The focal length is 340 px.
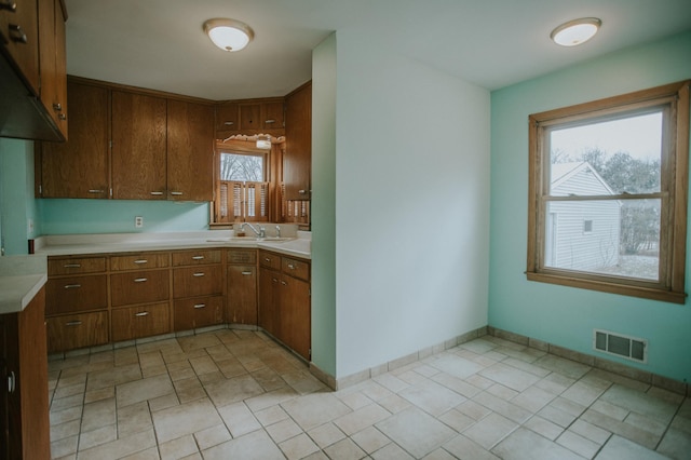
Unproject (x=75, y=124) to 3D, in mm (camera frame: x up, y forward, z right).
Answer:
(1011, 3277, -2596)

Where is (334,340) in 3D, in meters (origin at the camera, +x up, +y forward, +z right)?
(-0.82, 2.52, -0.08)

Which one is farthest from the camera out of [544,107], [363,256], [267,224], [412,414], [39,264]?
[267,224]

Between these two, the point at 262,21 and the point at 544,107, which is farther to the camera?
the point at 544,107

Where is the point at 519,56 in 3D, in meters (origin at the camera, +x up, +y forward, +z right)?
(1.44, 2.84, 1.45)

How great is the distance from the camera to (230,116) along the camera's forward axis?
394cm

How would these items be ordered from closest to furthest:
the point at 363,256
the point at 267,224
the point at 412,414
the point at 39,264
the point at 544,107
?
1. the point at 39,264
2. the point at 412,414
3. the point at 363,256
4. the point at 544,107
5. the point at 267,224

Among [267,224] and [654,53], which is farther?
[267,224]

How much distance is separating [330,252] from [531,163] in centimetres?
222

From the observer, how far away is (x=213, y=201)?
4.13 meters

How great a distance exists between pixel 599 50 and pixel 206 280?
4.14 m

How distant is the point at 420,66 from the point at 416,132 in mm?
578

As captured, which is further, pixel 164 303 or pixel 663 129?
pixel 164 303

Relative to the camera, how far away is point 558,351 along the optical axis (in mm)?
3131

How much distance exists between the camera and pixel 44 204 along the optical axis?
3.42 meters

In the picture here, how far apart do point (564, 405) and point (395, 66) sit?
2787 millimetres

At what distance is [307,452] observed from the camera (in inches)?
72.3

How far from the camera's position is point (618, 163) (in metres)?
2.83

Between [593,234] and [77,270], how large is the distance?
15.0 feet

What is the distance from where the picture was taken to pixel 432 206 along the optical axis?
3131 millimetres

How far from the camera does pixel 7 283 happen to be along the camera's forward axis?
1.47m

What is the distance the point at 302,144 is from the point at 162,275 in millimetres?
1931

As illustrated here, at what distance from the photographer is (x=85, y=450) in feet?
6.03
